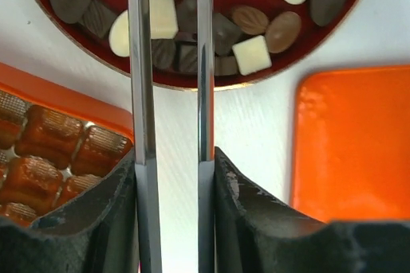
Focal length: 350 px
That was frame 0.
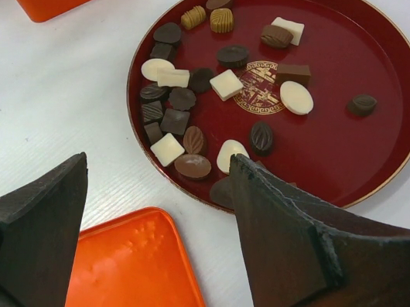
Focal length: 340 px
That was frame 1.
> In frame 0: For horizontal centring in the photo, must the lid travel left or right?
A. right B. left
B
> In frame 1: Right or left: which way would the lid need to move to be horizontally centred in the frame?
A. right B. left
A
